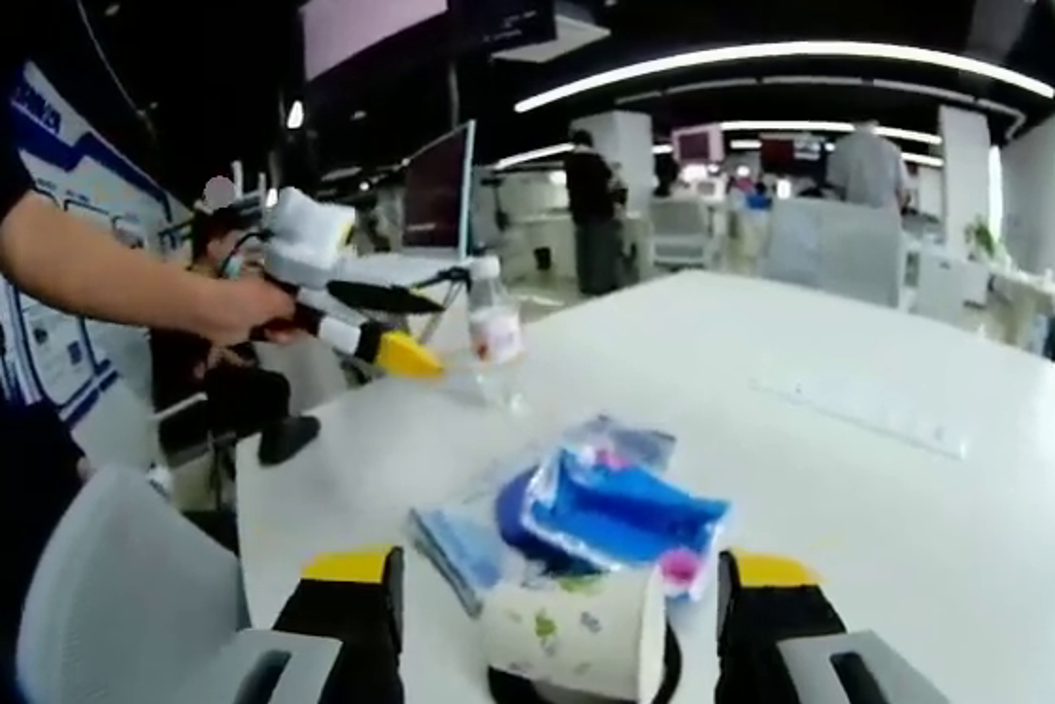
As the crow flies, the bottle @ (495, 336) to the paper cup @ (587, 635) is 34 cm.
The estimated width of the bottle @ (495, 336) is 6 cm.
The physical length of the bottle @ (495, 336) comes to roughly 18 cm.
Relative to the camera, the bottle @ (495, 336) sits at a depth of 44 cm.
